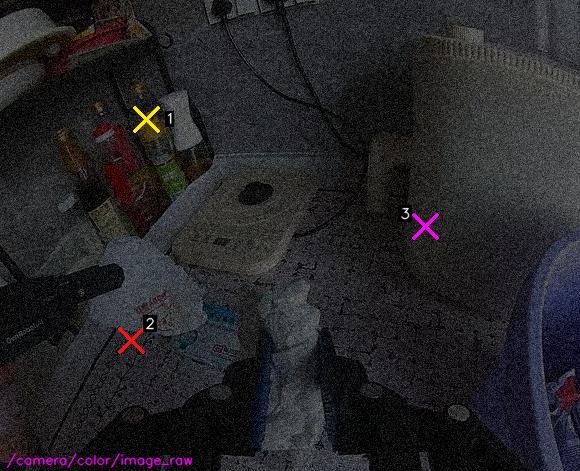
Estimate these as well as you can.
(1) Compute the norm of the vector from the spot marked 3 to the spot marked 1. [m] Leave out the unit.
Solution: 0.436
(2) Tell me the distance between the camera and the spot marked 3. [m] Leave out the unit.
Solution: 0.255
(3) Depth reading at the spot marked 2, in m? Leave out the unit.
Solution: 0.315
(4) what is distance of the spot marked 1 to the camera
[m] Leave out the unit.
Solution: 0.410
